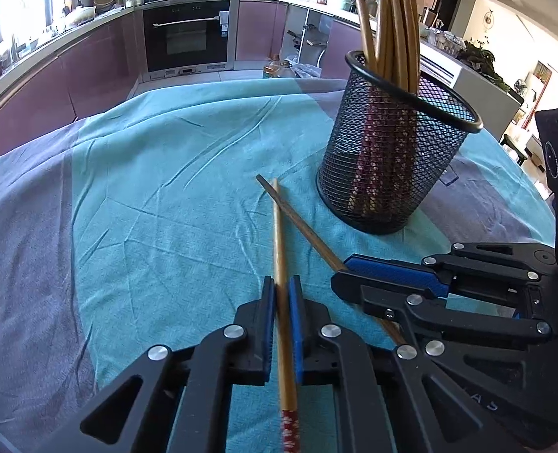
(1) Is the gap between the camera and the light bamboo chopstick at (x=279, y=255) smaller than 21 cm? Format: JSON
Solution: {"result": true}
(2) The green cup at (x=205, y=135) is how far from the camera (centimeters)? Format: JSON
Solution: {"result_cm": null}
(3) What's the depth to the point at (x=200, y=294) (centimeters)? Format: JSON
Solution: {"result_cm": 12.1}
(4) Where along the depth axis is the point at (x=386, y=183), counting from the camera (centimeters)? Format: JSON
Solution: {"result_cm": 13.1}
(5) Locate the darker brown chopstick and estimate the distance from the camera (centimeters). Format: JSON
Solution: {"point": [297, 219], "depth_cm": 15.3}
